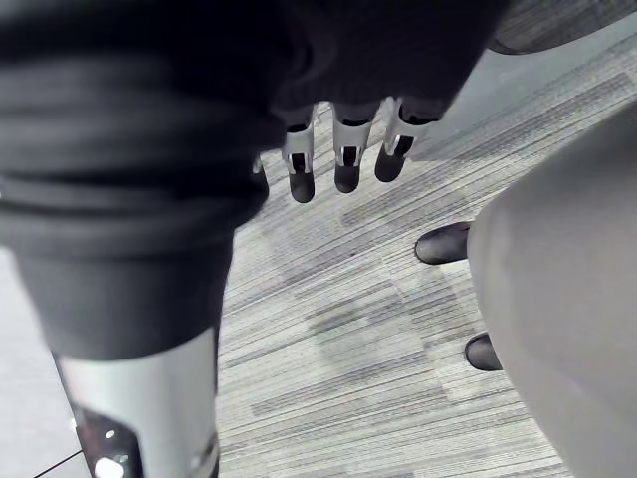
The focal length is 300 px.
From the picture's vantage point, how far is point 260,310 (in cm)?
74.9

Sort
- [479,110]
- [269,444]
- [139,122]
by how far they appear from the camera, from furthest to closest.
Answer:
[269,444] → [479,110] → [139,122]

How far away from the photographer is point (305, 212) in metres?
0.693

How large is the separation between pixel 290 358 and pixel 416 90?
2.358 feet

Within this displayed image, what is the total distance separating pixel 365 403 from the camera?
648 millimetres

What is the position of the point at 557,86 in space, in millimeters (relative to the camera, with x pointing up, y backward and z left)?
(280, -504, -427)

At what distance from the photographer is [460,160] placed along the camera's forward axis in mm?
560

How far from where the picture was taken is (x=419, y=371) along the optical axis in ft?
1.976

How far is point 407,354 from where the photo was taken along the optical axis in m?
0.610

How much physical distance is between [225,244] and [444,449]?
0.722m

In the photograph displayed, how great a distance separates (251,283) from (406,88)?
0.722 m

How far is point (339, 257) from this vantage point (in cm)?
66.1

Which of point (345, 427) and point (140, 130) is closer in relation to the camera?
point (140, 130)

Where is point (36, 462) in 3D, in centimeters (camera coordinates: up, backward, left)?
(-58.5, -79.6, 74.6)

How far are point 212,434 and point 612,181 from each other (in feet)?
0.579

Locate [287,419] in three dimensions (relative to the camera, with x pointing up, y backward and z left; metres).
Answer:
(-0.413, -0.727, 0.052)

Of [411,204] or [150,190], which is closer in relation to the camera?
[150,190]

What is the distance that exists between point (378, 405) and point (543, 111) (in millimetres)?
639

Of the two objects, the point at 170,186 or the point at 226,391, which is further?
the point at 226,391

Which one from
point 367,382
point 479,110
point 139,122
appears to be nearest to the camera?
point 139,122

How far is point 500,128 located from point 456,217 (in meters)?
0.172

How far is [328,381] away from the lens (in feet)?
2.233

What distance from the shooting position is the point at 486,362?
1.757 feet
